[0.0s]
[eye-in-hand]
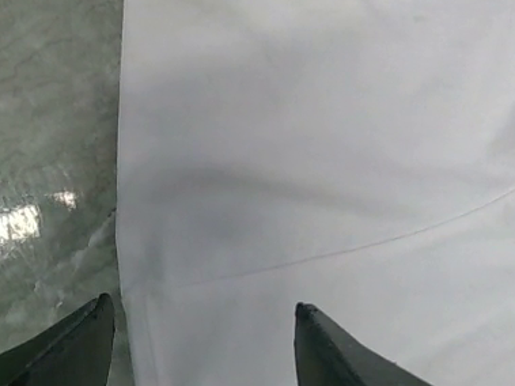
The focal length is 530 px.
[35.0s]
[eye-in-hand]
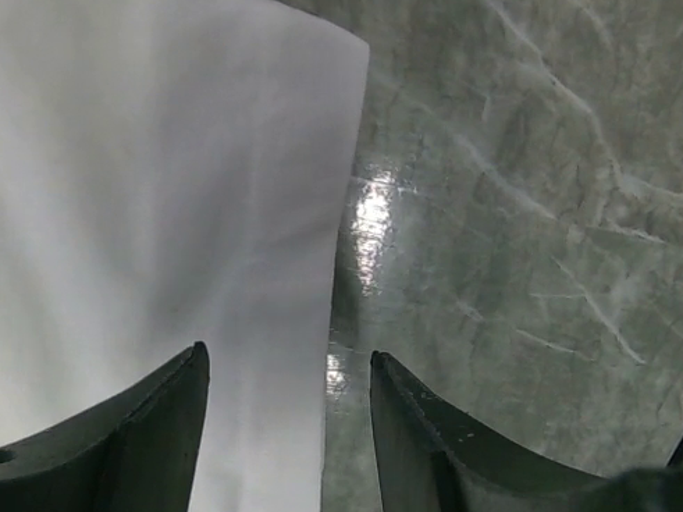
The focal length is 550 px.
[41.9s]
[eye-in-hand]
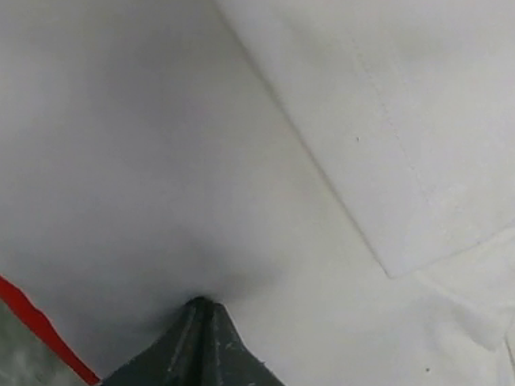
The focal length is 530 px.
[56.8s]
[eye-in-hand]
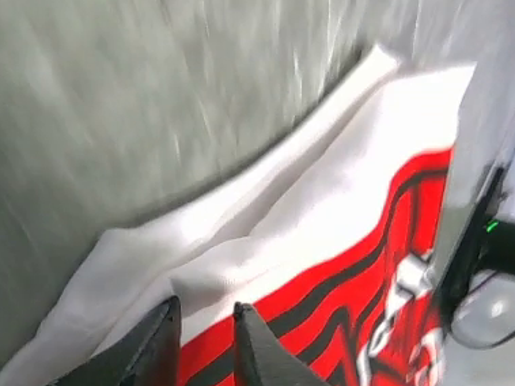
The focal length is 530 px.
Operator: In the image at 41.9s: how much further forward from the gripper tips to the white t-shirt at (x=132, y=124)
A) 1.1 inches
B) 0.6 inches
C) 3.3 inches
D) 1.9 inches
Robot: B) 0.6 inches
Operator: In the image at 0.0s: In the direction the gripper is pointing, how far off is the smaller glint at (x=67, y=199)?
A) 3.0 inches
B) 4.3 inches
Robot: A) 3.0 inches
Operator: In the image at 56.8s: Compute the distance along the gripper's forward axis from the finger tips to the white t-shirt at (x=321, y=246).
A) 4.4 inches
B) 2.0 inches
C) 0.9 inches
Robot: B) 2.0 inches
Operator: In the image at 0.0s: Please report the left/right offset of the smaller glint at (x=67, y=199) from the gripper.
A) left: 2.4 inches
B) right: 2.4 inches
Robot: A) left: 2.4 inches
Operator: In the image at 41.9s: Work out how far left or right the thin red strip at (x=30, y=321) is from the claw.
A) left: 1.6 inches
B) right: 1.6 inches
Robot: A) left: 1.6 inches
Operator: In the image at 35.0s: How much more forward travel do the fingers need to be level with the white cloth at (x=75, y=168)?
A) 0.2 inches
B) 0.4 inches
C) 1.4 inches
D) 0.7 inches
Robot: C) 1.4 inches
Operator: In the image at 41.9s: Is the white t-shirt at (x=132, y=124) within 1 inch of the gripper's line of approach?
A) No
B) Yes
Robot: A) No
